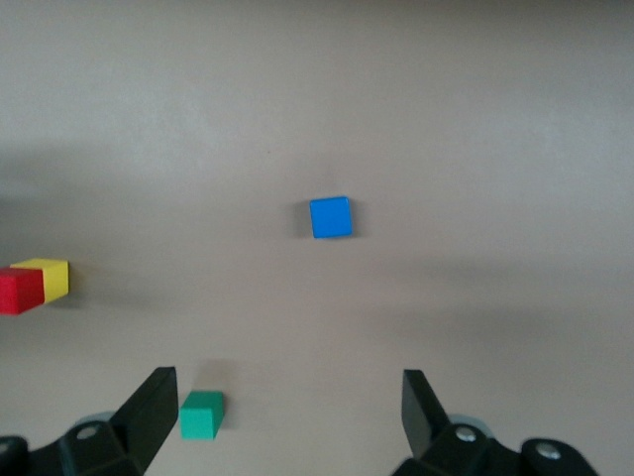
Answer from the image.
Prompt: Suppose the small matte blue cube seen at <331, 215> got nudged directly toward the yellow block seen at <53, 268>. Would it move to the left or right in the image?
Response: left

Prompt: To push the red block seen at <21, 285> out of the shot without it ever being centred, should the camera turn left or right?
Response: right

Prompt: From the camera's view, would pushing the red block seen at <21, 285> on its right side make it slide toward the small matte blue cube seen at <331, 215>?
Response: no

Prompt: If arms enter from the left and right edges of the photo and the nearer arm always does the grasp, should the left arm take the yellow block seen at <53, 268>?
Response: yes

